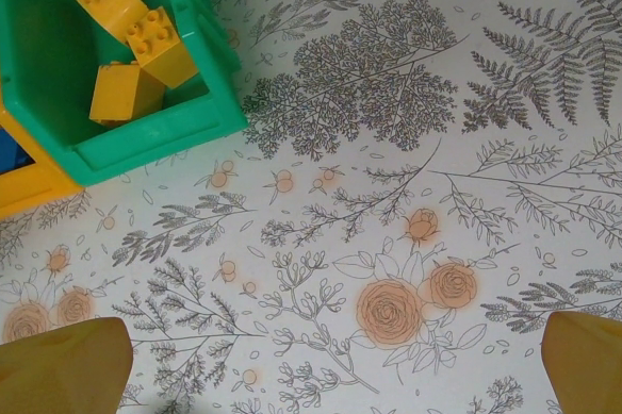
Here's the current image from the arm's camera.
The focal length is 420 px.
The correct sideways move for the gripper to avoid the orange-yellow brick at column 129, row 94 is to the right.
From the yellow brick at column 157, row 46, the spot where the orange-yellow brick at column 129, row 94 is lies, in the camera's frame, 2.0 centimeters left, 3.0 centimeters down and 0.5 centimeters forward.
